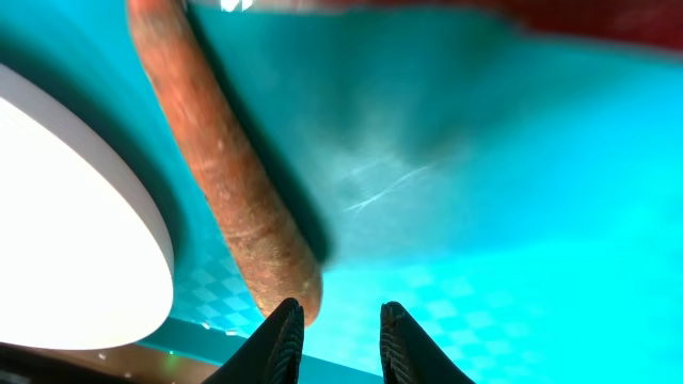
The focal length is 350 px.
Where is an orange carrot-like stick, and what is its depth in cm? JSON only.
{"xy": [275, 261], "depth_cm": 11.9}
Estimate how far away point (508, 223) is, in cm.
11.9
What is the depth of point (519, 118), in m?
0.096
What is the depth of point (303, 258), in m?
0.126
